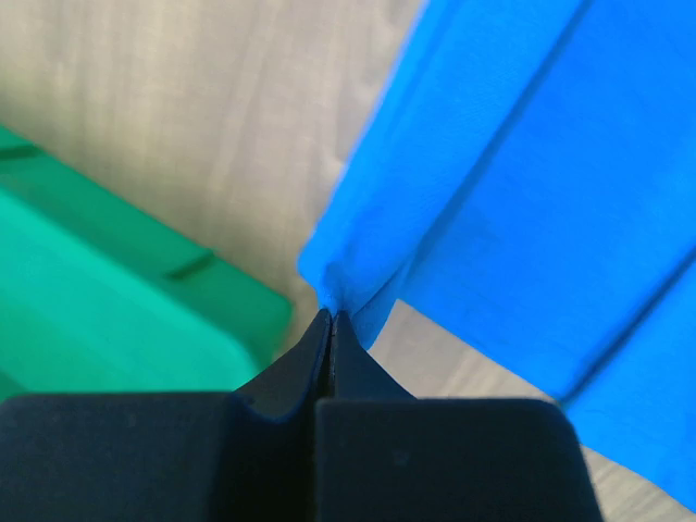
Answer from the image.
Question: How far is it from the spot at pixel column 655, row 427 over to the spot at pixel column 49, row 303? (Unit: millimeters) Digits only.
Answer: 366

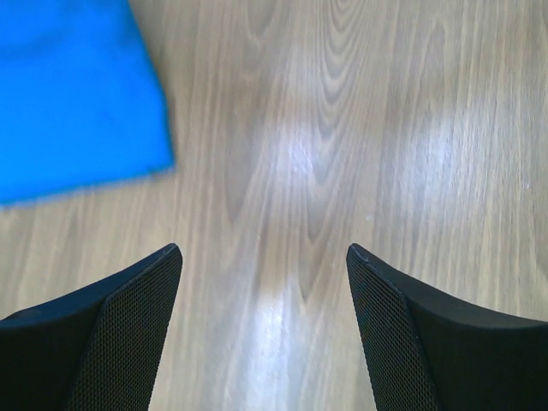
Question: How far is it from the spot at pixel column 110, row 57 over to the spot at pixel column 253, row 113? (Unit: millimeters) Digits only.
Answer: 140

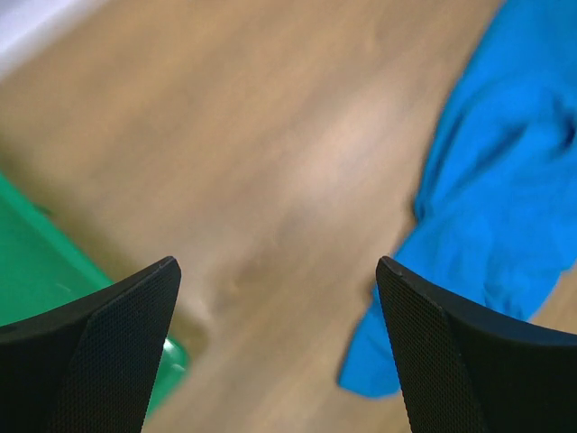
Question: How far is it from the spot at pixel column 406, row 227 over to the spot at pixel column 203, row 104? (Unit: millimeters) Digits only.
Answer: 243

